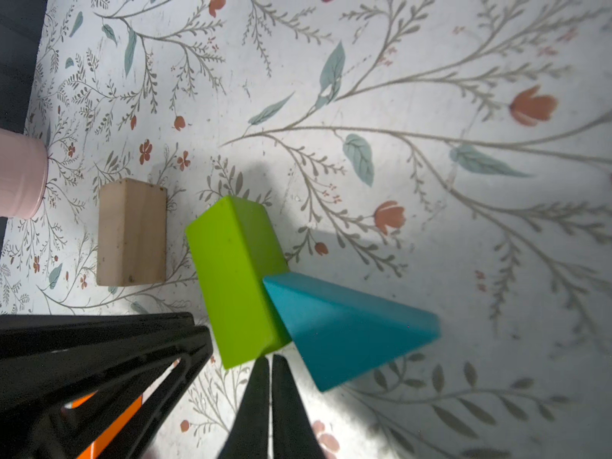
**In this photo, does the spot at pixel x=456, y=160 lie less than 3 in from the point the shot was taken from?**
No

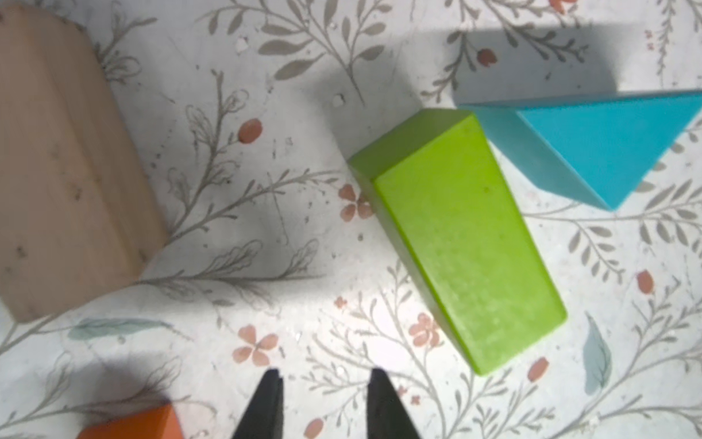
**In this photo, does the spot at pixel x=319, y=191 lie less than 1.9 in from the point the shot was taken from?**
No

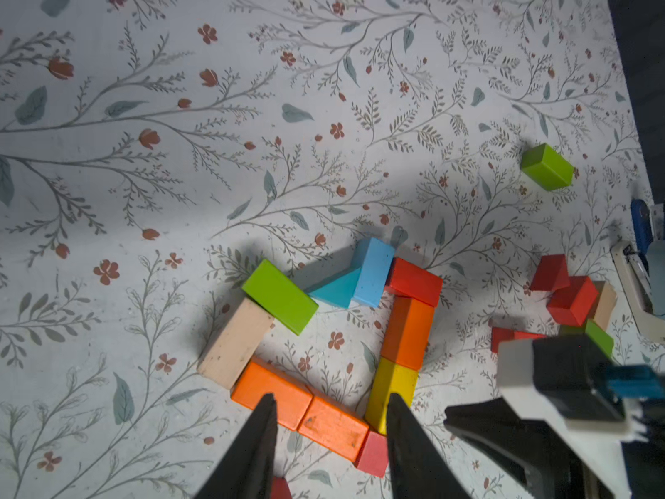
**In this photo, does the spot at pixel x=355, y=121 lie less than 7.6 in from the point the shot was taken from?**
No

